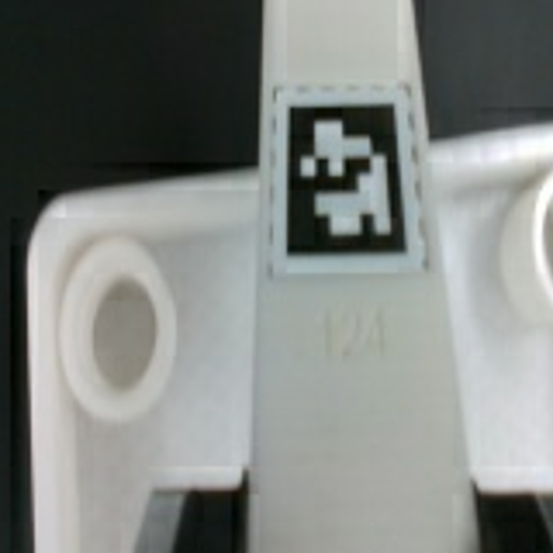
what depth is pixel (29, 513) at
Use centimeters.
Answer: 19.9 cm
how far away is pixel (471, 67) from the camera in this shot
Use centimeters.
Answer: 22.6 cm
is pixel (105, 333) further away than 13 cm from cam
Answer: Yes
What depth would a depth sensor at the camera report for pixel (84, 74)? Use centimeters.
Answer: 21.3 cm
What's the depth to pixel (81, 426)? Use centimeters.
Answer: 20.2 cm
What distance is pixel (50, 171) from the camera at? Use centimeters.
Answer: 20.9 cm
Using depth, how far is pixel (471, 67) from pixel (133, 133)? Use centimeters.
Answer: 14.0 cm
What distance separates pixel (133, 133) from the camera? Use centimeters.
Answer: 21.3 cm
